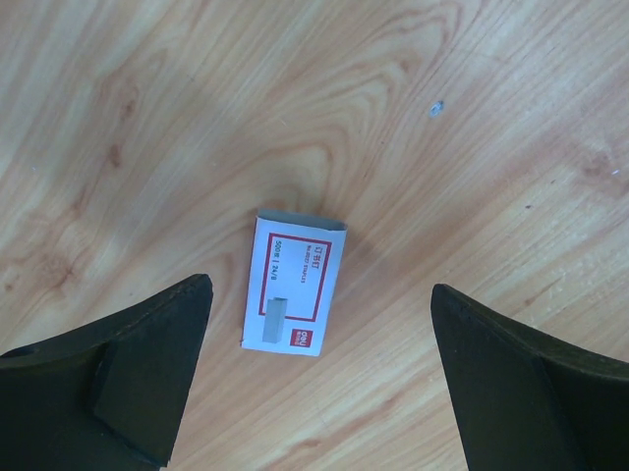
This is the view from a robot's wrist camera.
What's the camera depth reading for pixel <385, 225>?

~17.6 cm.

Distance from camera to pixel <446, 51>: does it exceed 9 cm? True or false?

True.

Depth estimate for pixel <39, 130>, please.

~15.9 cm.

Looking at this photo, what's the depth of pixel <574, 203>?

~17.1 cm.

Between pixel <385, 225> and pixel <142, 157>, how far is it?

~11.0 cm.

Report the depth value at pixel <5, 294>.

~19.1 cm.

